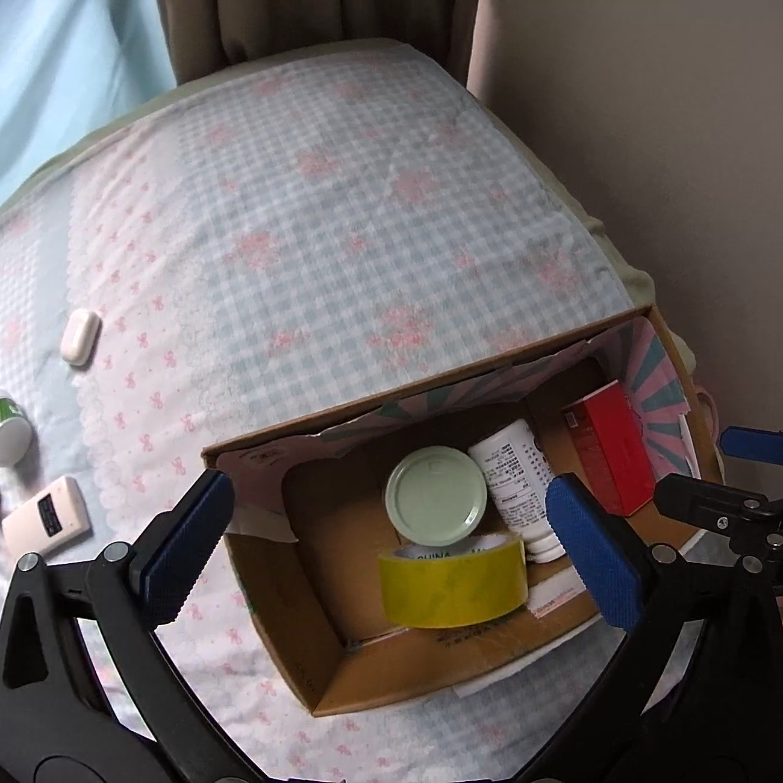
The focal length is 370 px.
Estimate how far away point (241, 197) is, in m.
0.339
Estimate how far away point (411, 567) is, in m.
0.182
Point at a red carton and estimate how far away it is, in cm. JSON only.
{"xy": [615, 458], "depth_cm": 24.4}
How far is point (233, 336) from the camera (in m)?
0.298
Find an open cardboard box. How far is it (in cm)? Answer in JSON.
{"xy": [422, 386], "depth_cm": 20.0}
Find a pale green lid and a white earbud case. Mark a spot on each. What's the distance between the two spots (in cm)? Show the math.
Pale green lid: pixel (435, 497), depth ≈ 23.5 cm
White earbud case: pixel (80, 336), depth ≈ 27.5 cm
Gap across the image ≈ 36.2 cm
Depth gap = 27.5 - 23.5 = 4.0 cm
Distance = √(gap across the image² + depth gap²) = √(36.2² + 4.0²) = 36.4 cm
